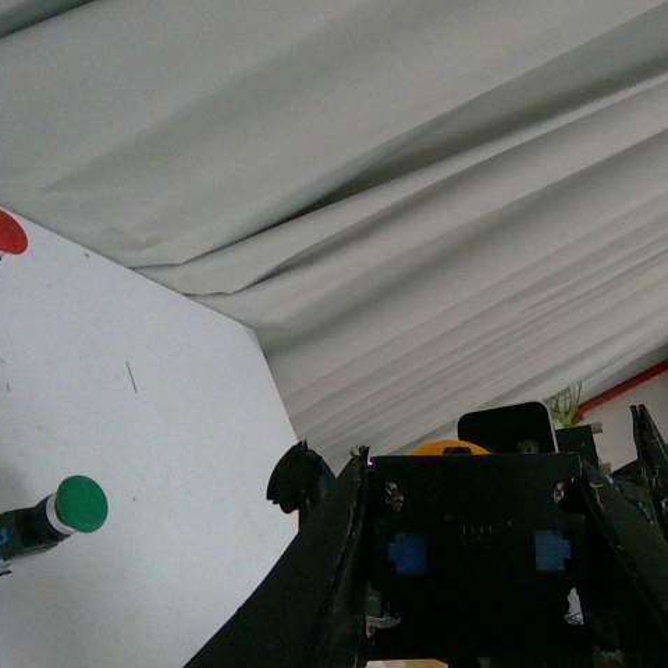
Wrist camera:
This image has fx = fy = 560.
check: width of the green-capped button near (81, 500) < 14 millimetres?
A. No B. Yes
A
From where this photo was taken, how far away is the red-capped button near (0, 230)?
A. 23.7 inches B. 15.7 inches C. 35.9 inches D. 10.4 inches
B
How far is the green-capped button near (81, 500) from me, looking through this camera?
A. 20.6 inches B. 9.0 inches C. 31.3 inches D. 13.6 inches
D
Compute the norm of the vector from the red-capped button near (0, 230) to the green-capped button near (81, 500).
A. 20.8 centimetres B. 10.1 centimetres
A
